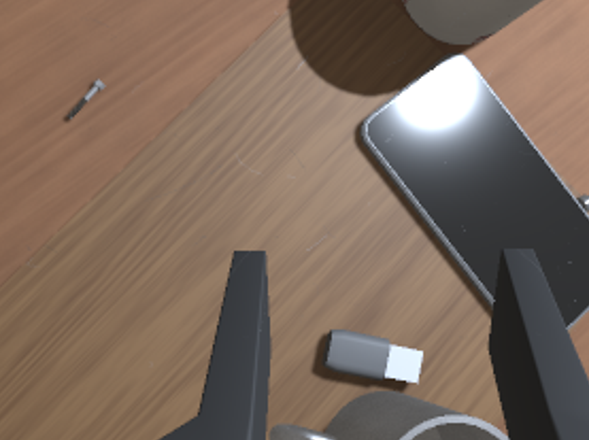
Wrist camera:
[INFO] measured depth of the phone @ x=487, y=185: 18.3 inches
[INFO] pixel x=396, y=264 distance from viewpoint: 18.1 inches
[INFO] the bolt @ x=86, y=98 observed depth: 17.1 inches
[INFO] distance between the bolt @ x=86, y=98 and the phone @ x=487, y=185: 8.3 inches
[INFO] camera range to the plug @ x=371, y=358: 17.3 inches
